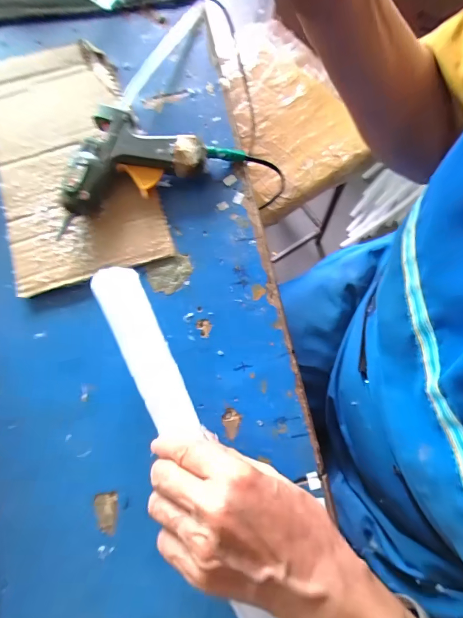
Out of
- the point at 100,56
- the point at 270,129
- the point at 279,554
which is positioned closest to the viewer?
the point at 279,554

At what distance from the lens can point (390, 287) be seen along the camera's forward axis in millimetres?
231

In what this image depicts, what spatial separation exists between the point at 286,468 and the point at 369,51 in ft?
1.013

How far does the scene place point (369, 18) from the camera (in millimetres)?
203

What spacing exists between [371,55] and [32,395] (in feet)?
1.222

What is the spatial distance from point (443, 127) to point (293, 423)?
288 mm

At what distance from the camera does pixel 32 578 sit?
262mm

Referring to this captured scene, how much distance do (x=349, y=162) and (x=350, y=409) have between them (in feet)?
1.398

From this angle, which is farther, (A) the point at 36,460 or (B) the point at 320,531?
(A) the point at 36,460

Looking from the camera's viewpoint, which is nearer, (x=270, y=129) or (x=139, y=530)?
(x=139, y=530)

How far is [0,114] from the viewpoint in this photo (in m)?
0.360

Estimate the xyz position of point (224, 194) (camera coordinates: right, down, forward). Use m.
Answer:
(-0.007, -0.112, 0.332)

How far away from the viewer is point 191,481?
19.6 cm

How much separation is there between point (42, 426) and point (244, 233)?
0.813 feet

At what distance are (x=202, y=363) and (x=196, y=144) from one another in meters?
0.203

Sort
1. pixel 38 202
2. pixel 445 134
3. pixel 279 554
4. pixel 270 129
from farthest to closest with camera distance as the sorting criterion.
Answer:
pixel 270 129, pixel 38 202, pixel 445 134, pixel 279 554

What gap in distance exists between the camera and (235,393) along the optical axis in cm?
28.9

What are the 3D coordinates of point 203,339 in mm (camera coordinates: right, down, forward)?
(-25, 27, 301)

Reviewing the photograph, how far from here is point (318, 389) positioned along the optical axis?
35.6cm

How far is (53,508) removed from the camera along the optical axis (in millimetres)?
273

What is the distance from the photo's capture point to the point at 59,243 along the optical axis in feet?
1.053

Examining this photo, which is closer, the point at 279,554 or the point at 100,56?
the point at 279,554

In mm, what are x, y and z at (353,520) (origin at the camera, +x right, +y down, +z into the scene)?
(120, 206, 330)
